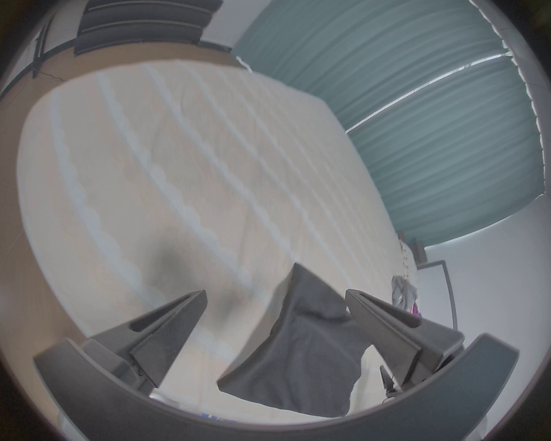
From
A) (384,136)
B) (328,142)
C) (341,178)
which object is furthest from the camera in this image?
(384,136)

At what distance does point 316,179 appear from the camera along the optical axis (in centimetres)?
34.8

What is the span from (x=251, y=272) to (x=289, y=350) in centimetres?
10.2

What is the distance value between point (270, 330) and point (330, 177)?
15.91 inches

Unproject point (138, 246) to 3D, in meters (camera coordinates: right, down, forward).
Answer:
(-0.116, 0.022, 0.100)

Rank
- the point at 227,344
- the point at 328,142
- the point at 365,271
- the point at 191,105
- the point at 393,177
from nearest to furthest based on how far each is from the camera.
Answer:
1. the point at 227,344
2. the point at 191,105
3. the point at 365,271
4. the point at 328,142
5. the point at 393,177

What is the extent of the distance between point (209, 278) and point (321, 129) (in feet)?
2.185

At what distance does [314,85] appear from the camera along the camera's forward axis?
114.0 centimetres

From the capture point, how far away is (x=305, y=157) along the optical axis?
348 mm

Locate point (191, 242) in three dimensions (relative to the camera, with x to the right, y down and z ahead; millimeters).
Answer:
(-80, 21, 133)

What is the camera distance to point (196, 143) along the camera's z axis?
16.2 centimetres

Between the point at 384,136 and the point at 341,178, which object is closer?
the point at 341,178

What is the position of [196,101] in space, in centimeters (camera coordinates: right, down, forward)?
(-12.0, -18.0, 17.6)

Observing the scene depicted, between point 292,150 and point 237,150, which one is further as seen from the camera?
point 292,150

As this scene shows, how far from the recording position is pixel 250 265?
6.64 inches

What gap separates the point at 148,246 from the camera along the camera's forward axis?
106 mm

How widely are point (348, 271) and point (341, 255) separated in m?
0.046

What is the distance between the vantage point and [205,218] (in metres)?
0.149

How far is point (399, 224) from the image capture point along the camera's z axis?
1.506 meters

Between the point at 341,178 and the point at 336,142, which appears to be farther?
the point at 336,142

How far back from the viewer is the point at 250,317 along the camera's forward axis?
14.8cm

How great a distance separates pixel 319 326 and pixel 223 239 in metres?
0.174
